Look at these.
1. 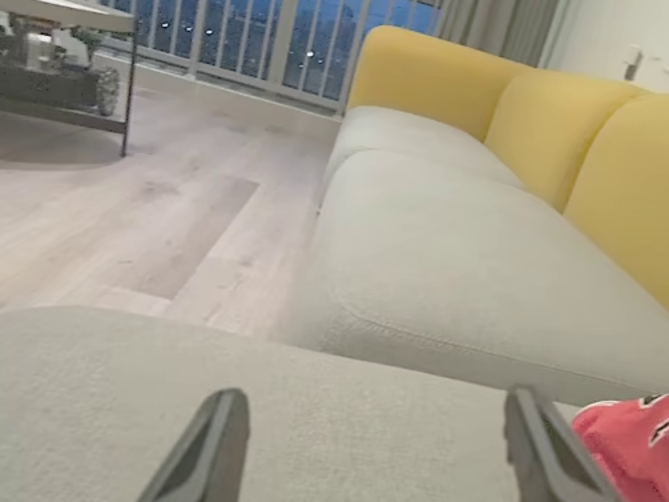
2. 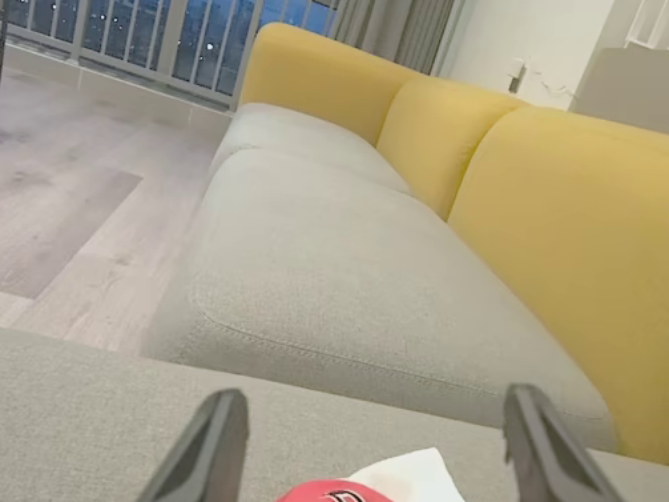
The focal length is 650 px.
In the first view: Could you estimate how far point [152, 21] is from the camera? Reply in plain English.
The camera sees point [152, 21] at a depth of 4.02 meters.
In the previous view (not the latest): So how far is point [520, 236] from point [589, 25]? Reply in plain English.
The straight-line distance between point [520, 236] and point [589, 25] is 2.25 meters.
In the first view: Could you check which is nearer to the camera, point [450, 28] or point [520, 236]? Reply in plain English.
Out of point [450, 28] and point [520, 236], closest to the camera is point [520, 236].
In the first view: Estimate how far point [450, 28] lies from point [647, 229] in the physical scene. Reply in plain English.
Measured point to point, point [647, 229] and point [450, 28] are 2.71 meters apart.
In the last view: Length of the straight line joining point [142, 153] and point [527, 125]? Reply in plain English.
In the real scene, point [142, 153] and point [527, 125] are separated by 1.79 meters, point to point.
